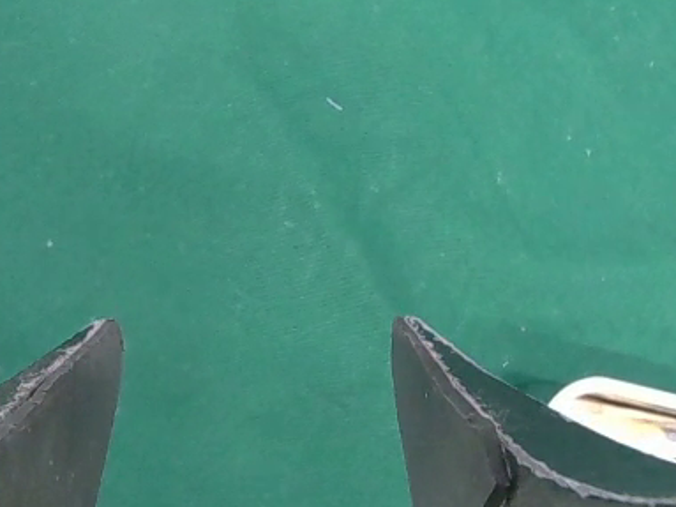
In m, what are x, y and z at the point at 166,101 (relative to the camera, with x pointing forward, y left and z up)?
(0.252, 0.064, 0.057)

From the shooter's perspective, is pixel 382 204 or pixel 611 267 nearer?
pixel 382 204

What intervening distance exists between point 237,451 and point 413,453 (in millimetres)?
139

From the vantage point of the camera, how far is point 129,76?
0.247 m

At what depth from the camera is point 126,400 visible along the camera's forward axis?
240mm

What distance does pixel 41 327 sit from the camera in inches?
9.08

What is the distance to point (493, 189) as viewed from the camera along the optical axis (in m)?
0.304

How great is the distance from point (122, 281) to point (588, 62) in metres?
0.238

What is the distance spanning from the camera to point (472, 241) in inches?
11.71

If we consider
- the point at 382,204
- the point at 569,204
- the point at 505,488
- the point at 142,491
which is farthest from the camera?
the point at 569,204

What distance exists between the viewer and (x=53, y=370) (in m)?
0.109

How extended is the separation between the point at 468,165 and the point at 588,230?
0.068 metres

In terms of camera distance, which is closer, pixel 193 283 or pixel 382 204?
pixel 193 283

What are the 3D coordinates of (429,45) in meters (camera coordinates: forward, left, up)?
(0.297, -0.040, 0.091)

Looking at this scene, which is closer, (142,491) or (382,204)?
(142,491)

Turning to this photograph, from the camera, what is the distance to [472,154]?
0.301 m

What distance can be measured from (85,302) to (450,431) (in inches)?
6.73

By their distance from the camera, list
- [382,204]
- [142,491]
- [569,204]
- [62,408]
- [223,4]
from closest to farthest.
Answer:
[62,408] → [142,491] → [223,4] → [382,204] → [569,204]

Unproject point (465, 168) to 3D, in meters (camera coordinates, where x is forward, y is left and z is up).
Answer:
(0.299, -0.054, 0.037)

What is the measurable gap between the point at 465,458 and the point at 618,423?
21.2 cm

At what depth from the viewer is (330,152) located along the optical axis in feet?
0.905

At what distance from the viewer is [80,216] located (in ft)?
0.780
